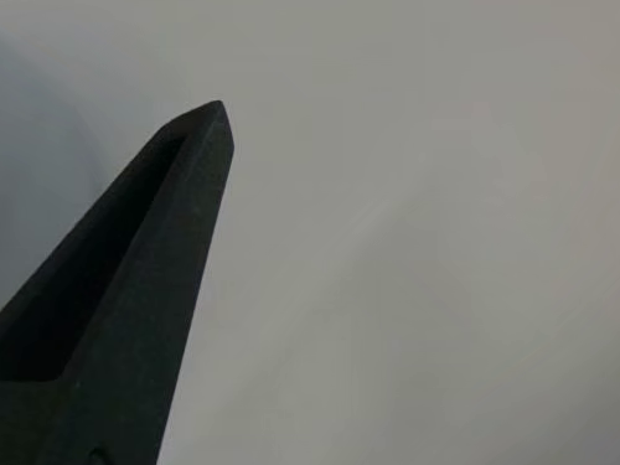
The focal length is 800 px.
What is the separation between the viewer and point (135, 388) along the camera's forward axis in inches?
3.57

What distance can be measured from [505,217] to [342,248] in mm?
42

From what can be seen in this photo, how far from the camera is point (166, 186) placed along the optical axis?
0.103 m

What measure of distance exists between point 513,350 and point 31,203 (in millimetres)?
117

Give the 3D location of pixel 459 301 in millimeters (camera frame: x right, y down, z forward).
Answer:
(37, 17, 194)

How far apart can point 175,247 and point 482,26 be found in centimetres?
13.2

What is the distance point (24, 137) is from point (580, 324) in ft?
0.468

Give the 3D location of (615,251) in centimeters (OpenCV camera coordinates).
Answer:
(7.4, 0.5, 18.5)

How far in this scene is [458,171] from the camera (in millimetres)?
200

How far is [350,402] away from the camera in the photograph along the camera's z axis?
0.198 metres

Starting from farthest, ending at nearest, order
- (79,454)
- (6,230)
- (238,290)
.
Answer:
1. (238,290)
2. (6,230)
3. (79,454)

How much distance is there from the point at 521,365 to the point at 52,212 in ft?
0.388

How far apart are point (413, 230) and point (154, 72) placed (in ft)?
0.281

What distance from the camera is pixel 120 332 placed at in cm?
8.7

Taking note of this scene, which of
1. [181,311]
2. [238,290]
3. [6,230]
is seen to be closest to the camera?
[181,311]

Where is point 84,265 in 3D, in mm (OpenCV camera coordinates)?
(-24, 3, 94)

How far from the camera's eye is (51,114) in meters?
0.230

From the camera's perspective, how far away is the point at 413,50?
0.686ft

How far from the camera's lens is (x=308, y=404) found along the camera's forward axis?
201mm

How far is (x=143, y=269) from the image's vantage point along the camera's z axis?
0.092m

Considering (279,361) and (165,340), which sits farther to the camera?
(279,361)

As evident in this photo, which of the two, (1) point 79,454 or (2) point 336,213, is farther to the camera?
(2) point 336,213

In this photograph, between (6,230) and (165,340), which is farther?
(6,230)
